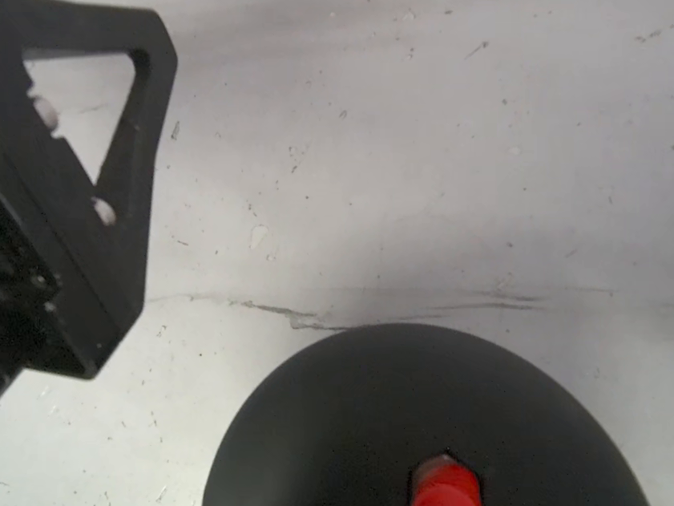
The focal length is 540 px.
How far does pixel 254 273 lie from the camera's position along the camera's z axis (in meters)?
0.24

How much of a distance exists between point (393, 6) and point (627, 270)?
0.14 metres

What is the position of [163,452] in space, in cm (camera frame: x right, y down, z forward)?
(-8.1, 8.6, 23.5)

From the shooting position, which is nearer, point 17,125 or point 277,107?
point 17,125

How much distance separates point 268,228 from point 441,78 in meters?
0.09

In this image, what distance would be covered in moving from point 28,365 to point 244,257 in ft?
0.47

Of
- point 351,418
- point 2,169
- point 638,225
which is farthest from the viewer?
point 638,225

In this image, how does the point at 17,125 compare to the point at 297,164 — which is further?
the point at 297,164

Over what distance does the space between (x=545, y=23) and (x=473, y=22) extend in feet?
0.09

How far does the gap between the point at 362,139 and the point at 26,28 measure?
167mm

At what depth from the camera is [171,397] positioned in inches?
9.38

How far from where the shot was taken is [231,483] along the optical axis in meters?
0.13

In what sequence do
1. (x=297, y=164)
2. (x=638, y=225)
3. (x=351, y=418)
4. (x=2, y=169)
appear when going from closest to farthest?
(x=2, y=169) < (x=351, y=418) < (x=638, y=225) < (x=297, y=164)

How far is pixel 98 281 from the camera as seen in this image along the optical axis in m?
0.10

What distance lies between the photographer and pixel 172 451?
23.5 cm

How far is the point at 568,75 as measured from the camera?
9.27 inches

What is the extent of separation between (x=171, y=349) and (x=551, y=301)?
0.523 ft

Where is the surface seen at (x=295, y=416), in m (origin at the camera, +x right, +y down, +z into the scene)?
(-0.011, 0.037, 0.129)

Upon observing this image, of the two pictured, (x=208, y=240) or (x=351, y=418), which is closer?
(x=351, y=418)

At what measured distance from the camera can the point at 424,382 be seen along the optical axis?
0.420 feet

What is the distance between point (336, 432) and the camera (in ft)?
0.40

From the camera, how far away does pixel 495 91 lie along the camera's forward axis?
23.8 cm

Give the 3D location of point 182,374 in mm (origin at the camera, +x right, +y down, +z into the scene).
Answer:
(-73, 52, 239)
